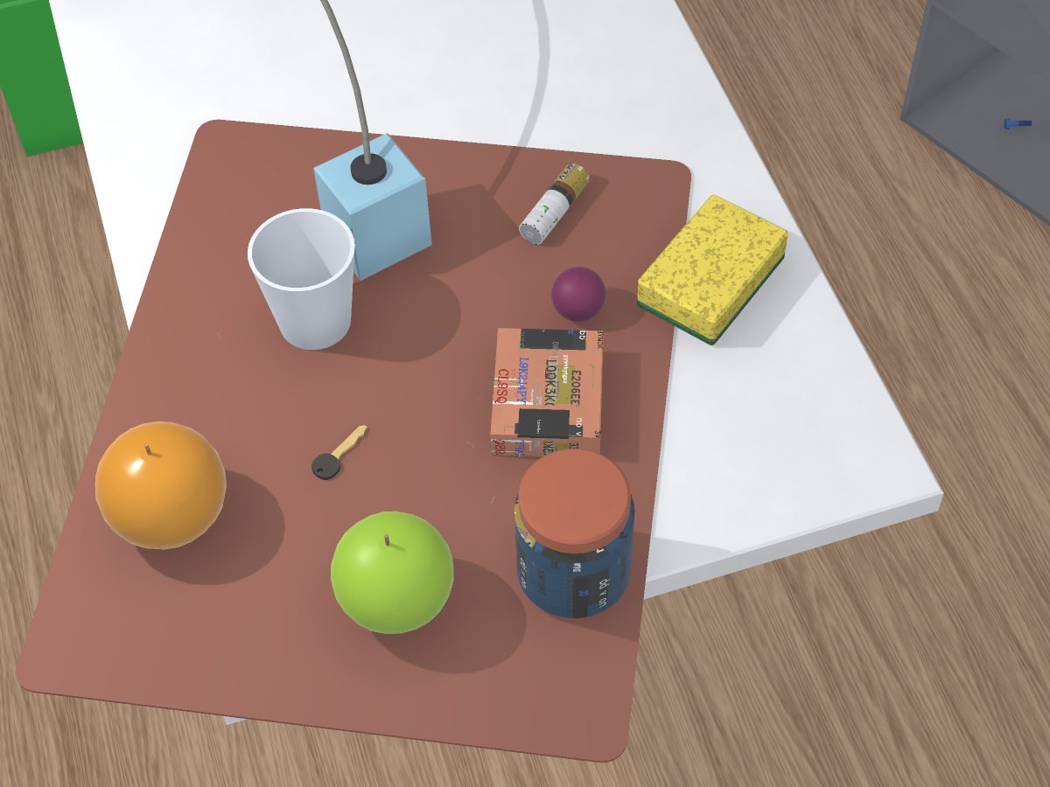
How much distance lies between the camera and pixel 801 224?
2376mm

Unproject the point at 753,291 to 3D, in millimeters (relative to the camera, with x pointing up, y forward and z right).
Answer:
(74, 1260, 167)

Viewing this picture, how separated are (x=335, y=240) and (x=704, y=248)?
0.266m

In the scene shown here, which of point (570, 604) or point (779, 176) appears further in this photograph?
point (779, 176)

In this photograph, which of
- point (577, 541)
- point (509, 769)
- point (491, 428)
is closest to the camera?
point (577, 541)

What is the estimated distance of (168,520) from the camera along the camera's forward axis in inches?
43.33

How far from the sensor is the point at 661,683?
1.988 meters

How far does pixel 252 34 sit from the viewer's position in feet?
4.705

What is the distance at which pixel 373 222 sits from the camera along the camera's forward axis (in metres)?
1.237

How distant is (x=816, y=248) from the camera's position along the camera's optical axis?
92.56 inches

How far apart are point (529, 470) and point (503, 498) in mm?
107

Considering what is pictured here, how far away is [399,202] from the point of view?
4.060 feet

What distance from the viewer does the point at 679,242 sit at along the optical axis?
1256 mm

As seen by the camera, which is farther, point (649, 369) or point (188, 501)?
point (649, 369)

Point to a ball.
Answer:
[578, 294]

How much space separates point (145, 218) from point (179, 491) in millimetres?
305

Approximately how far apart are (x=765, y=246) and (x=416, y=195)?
254 mm

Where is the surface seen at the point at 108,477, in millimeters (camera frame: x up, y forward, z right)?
(-53, 1105, -267)

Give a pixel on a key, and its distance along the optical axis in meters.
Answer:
[332, 459], 1.186 meters
